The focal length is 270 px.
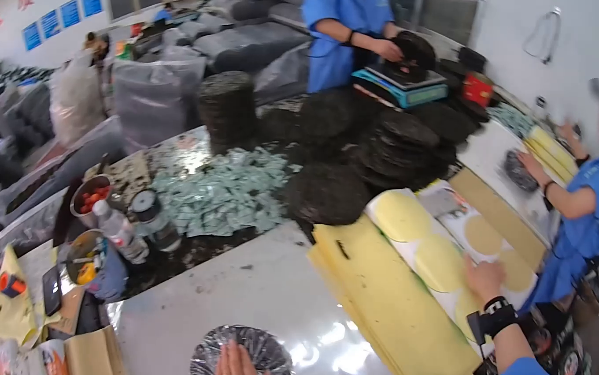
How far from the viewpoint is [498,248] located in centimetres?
59.1

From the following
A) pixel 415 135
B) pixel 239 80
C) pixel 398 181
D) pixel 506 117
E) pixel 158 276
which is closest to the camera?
pixel 158 276

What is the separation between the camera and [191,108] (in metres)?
1.37

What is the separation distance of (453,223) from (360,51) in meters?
0.83

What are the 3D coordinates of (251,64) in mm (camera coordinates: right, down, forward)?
(-310, -797, 1611)

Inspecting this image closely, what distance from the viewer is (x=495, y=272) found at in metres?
0.47

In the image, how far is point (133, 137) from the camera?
5.000ft

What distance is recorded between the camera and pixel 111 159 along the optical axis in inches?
32.68

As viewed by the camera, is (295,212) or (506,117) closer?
(295,212)

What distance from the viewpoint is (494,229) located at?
24.94 inches

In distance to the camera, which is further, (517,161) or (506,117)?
(506,117)

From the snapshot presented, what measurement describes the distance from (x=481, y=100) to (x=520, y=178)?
1.570 feet

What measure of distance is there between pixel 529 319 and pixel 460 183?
2.097ft

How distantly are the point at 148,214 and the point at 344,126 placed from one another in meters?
0.75

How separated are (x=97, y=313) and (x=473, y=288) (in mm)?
899

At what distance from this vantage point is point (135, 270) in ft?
1.88

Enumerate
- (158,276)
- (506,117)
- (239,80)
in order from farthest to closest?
(506,117) → (239,80) → (158,276)

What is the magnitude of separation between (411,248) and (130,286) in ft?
2.31

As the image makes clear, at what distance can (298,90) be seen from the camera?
1.70m

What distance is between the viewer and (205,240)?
2.156 ft

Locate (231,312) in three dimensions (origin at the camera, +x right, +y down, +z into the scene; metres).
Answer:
(-0.150, 0.268, 0.530)

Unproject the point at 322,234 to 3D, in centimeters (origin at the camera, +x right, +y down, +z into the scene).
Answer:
(5.4, 10.9, 62.5)

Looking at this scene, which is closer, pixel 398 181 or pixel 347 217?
pixel 347 217
